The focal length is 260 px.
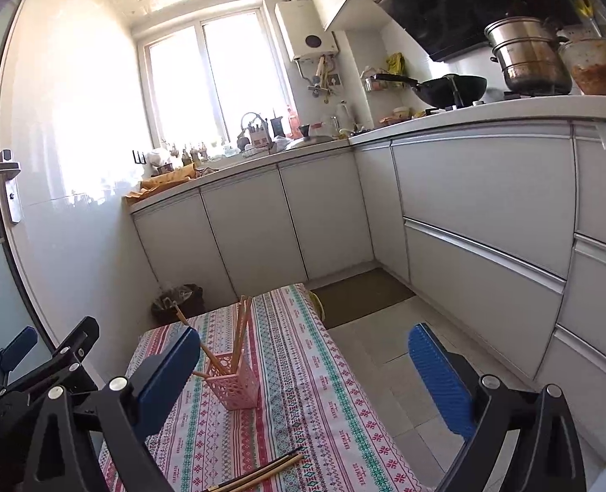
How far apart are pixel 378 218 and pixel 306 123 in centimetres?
89.9

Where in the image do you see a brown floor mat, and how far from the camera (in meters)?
[361,297], 1.269 meters

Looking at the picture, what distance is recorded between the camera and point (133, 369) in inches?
22.85

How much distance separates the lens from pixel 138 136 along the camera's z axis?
4.445ft

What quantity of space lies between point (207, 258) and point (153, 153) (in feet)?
2.997

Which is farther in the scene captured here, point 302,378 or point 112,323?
point 112,323

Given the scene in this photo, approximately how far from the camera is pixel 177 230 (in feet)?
3.925

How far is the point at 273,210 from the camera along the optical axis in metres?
1.271

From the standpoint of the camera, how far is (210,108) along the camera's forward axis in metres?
1.647

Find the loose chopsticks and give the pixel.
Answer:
(246, 478)

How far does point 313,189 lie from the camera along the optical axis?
128.1cm

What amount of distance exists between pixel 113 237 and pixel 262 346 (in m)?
0.826

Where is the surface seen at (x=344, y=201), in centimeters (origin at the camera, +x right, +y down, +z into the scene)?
(21.2, -23.2, 133.0)

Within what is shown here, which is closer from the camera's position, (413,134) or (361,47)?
(413,134)

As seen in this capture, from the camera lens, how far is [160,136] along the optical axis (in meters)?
1.599

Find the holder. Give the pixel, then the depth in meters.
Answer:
(236, 382), 0.405 meters

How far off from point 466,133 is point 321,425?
0.721 metres

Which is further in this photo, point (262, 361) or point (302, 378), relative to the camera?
point (262, 361)

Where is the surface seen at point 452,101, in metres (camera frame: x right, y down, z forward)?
(0.533, -0.526, 0.720)

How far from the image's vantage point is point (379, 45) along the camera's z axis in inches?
51.91
